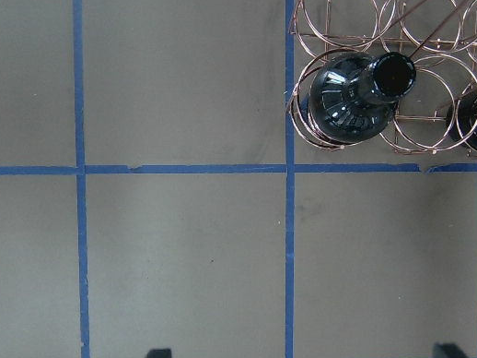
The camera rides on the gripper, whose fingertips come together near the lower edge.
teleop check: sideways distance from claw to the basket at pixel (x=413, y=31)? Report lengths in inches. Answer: 6.1 in to the right.
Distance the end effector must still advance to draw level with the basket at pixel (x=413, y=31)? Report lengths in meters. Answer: 0.358 m.
